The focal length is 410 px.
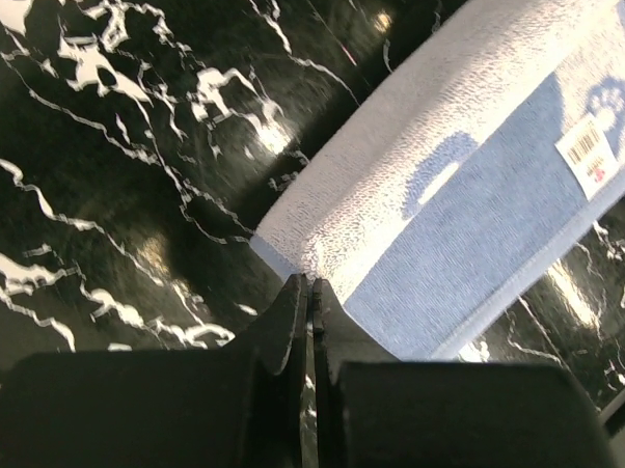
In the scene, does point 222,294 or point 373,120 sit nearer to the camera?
point 373,120

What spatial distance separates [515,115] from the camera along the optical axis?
0.239m

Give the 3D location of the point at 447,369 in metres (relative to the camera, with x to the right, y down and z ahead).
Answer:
(0.011, 0.011, 0.033)

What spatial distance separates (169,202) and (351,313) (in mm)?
120

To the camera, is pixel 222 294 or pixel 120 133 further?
pixel 222 294

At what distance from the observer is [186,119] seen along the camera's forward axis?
0.194 m

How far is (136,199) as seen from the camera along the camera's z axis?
19.7 centimetres

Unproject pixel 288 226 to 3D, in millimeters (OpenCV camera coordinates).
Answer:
(-10, -3, 161)

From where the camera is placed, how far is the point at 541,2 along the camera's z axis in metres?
0.153

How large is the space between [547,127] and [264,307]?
0.666ft

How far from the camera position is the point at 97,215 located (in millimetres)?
194

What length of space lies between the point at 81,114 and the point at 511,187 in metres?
0.240

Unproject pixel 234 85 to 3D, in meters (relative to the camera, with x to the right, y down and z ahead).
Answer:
(-0.038, -0.072, 0.196)

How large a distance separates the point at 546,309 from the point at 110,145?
0.299m

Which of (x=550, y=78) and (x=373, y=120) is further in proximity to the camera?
(x=550, y=78)

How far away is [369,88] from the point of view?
0.215 m

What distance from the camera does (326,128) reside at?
0.701 ft

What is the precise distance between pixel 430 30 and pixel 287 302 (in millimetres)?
179

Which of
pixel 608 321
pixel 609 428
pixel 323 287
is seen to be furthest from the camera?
pixel 609 428

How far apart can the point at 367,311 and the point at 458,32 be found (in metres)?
0.154

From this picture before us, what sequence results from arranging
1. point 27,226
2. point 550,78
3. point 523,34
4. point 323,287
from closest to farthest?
point 323,287 < point 523,34 < point 27,226 < point 550,78

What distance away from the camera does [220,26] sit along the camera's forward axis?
189mm

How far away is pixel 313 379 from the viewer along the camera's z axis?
4.0cm
